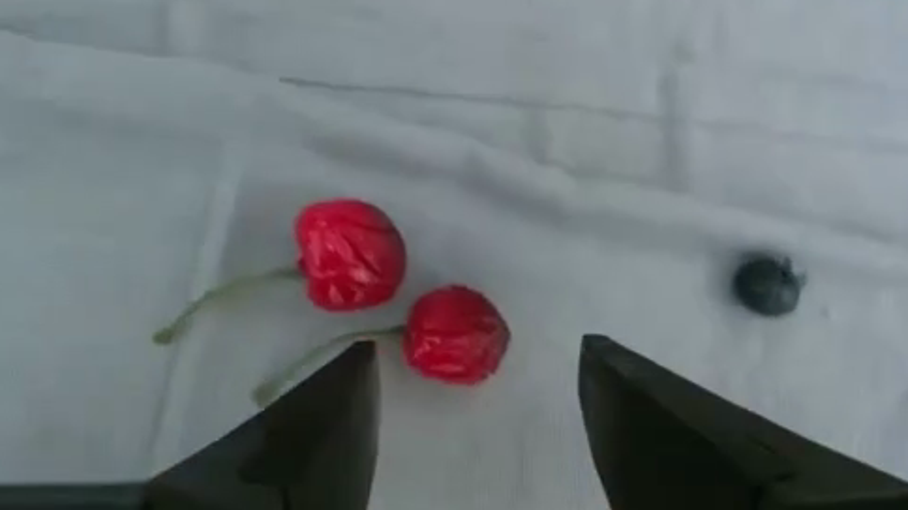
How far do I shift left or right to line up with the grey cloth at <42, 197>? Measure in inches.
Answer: My estimate is 3.4 inches to the left.
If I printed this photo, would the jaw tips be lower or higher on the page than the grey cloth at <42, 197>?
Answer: In the photo, the jaw tips appear lower than the grey cloth at <42, 197>.
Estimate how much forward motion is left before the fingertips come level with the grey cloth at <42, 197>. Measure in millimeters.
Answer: 21 millimeters.
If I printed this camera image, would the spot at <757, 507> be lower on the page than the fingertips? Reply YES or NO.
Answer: YES.
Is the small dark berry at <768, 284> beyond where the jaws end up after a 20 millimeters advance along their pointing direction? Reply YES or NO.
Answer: YES.
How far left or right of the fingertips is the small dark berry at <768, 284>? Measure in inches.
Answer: Maybe 2.9 inches to the right.
